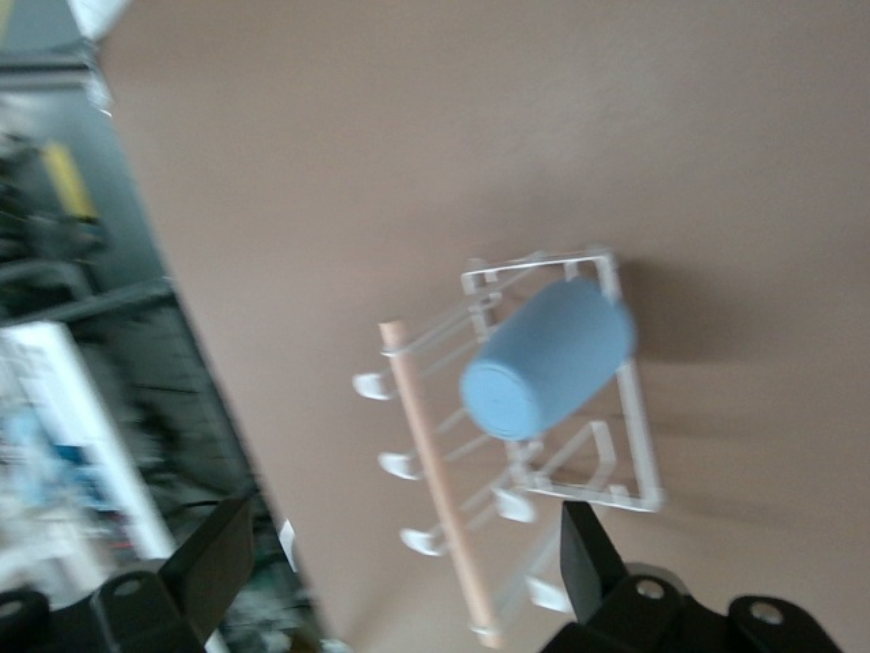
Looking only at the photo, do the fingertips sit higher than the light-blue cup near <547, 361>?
no

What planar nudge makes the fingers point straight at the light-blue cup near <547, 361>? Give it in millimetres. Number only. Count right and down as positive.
68, -36

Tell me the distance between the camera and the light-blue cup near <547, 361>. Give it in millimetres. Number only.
285

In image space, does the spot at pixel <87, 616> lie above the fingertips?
no

